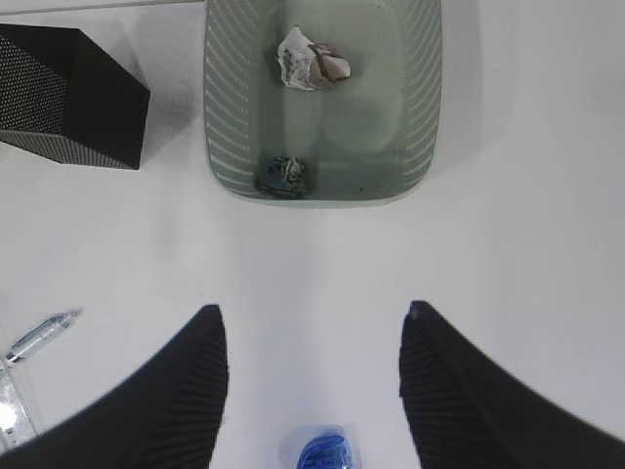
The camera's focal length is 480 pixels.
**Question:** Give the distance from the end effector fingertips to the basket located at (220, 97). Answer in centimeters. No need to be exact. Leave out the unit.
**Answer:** 26

